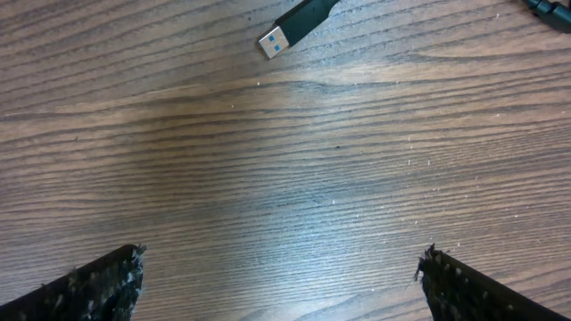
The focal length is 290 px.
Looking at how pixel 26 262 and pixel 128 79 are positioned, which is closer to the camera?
pixel 128 79

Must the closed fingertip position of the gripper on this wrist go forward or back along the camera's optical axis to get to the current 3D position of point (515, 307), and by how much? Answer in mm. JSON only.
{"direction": "back", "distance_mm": 34}

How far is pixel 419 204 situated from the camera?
19.2 centimetres

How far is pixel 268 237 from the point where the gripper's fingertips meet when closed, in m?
0.102

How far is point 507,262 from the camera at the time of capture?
0.212m

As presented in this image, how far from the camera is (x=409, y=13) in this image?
0.155 m

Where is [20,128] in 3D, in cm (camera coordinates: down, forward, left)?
(-1.9, 16.4, 15.2)

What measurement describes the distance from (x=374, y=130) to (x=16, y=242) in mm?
240

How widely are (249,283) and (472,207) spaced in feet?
0.534

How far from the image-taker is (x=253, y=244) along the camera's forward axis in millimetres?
196

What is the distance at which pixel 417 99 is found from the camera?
6.67 inches

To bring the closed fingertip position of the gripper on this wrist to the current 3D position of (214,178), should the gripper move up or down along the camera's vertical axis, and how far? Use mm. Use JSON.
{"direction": "up", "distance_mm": 23}

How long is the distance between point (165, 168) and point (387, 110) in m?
0.138

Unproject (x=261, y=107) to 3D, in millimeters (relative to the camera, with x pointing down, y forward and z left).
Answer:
(-31, 167, 14)

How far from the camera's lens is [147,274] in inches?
7.87

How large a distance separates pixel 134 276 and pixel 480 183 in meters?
0.203

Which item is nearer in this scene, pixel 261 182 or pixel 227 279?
pixel 261 182

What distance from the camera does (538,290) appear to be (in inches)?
8.73

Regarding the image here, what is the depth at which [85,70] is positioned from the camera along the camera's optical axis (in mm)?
156

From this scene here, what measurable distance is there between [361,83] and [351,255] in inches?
4.59

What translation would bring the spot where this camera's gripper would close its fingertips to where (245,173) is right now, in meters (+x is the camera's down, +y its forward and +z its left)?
(-0.026, 0.084, 0.024)

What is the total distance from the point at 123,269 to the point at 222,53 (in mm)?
117

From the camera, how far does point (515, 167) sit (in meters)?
0.187

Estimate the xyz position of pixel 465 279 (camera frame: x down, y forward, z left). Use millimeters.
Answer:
(31, 75, -47)

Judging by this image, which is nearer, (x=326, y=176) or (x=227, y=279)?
(x=326, y=176)
